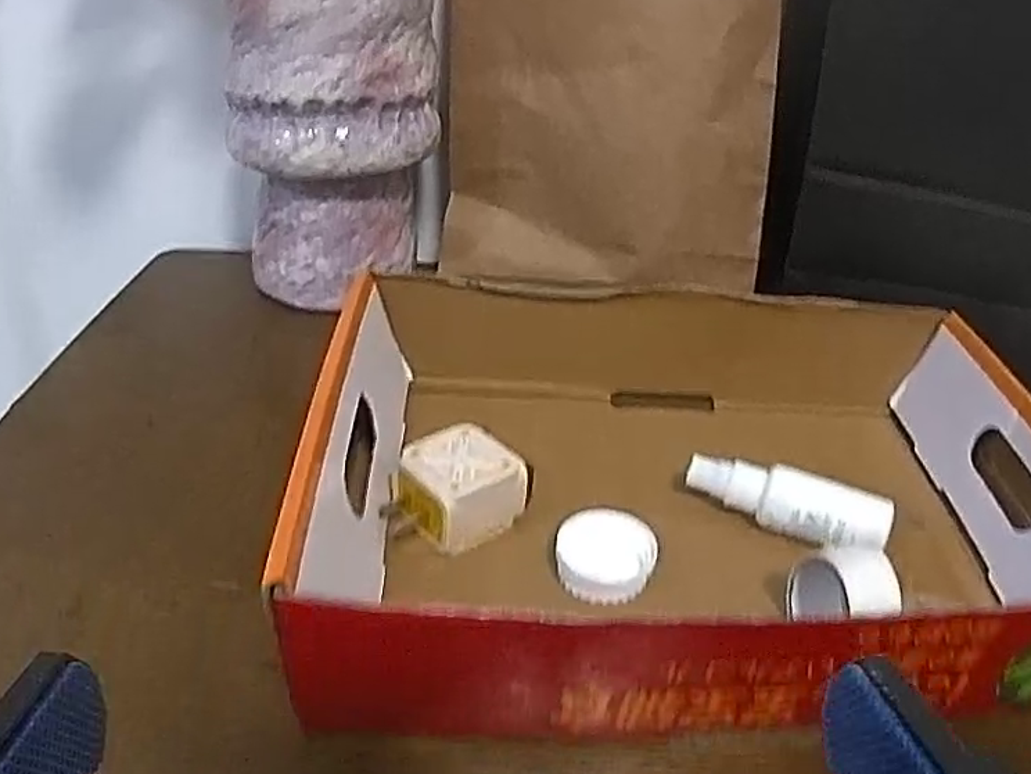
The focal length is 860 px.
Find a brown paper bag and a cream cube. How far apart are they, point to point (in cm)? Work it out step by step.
Brown paper bag: at (607, 86), depth ≈ 48.0 cm
Cream cube: at (462, 484), depth ≈ 34.1 cm
Difference across the image ≈ 23.9 cm
Depth difference = 48.0 - 34.1 = 13.9 cm
Distance = sqrt(difference across the image^2 + depth difference^2) = sqrt(23.9^2 + 13.9^2) = 27.6 cm
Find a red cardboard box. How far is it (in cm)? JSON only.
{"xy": [690, 676], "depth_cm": 25.0}
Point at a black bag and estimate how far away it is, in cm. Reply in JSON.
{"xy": [974, 114], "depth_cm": 40.9}
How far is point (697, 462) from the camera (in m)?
0.378
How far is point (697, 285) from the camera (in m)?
0.520
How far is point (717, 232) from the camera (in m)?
0.507
